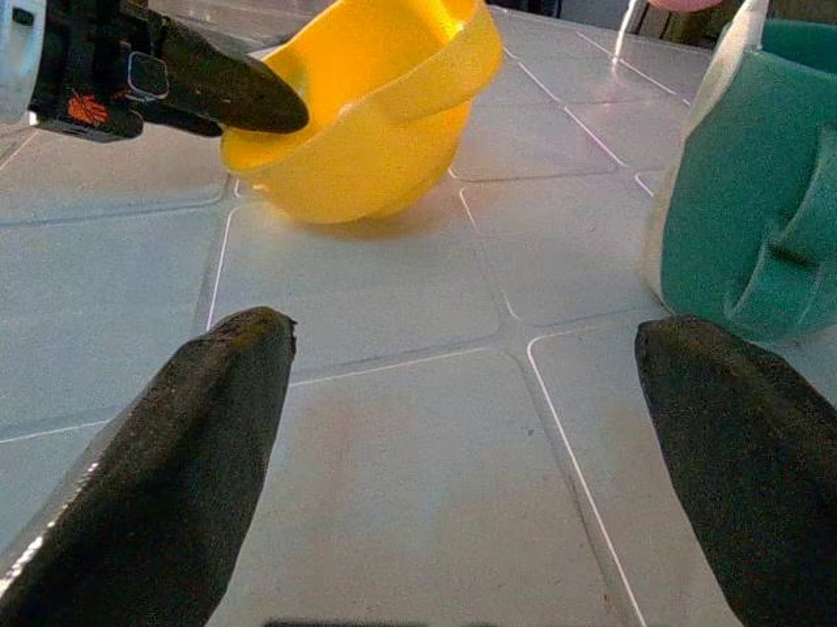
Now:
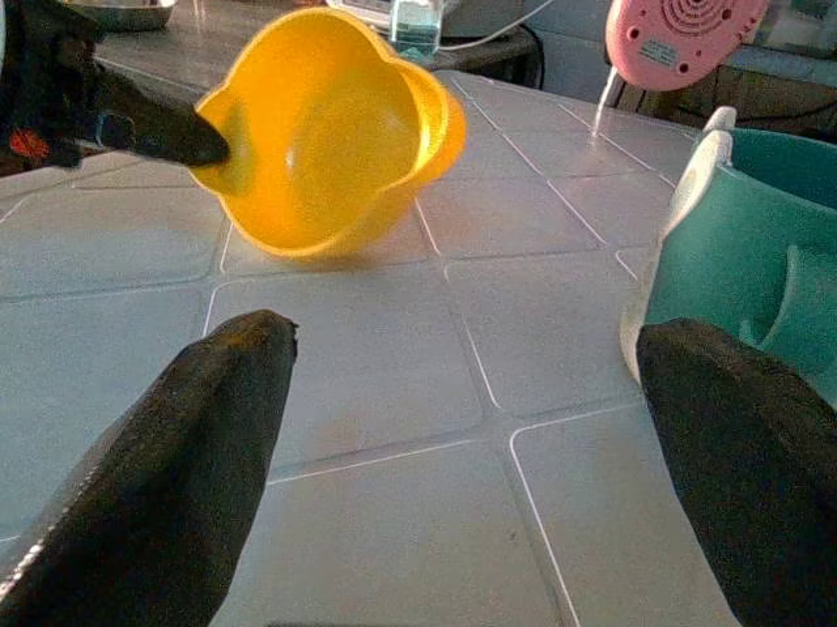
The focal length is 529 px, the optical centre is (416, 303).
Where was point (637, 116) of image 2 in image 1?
[661, 43]
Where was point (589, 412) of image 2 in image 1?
[606, 322]
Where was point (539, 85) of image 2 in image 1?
[556, 13]
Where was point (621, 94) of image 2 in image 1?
[644, 18]
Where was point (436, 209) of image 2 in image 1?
hidden
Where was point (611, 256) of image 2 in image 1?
[631, 178]
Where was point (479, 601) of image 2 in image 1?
[497, 489]
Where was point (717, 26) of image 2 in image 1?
out of view
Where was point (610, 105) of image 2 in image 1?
[631, 31]
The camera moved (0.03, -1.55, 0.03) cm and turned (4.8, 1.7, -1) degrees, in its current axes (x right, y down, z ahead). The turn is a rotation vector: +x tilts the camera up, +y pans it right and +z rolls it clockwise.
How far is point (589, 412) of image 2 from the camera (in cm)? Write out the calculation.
In image 1: (606, 322)
Lens distortion: small
With the camera's turn undone = (606, 322) rotated by (-4.8, -1.7, 1) degrees = (589, 369)
Shift in y = 369 − 412 = -43 px
Pixels from centre = 369 − 303 = 66 px
Depth = (focal length × move down − pixels from centre × move ahead) / shift = (529 × (-1.55) − 66 × 0.03) / (-43) = (-819.95 − 1.98) / (-43) = -821.93 / (-43) = 19.1 cm
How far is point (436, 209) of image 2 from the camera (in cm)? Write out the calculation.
In image 1: hidden, so can't triangulate
Estimated depth ≈ 32.0 cm
